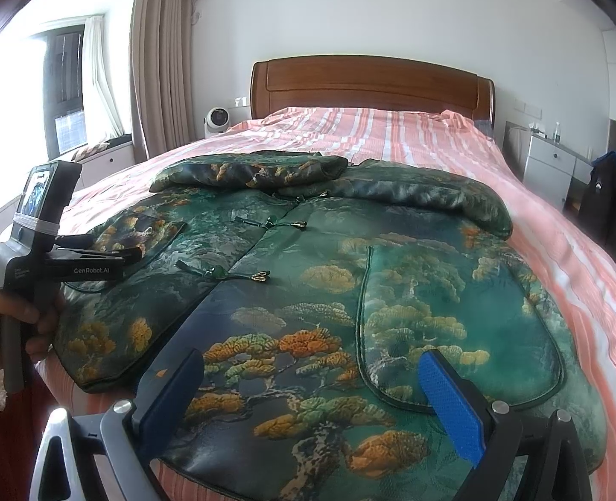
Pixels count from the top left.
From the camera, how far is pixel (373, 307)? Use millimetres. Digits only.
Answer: 144
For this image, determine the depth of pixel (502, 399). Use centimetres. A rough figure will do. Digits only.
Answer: 9
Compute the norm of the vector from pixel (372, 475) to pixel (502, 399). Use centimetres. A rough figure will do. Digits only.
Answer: 7
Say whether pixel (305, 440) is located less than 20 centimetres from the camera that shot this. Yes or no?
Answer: yes
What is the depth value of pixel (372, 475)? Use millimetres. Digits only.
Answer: 68
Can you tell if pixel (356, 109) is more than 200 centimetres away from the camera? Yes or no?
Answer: no
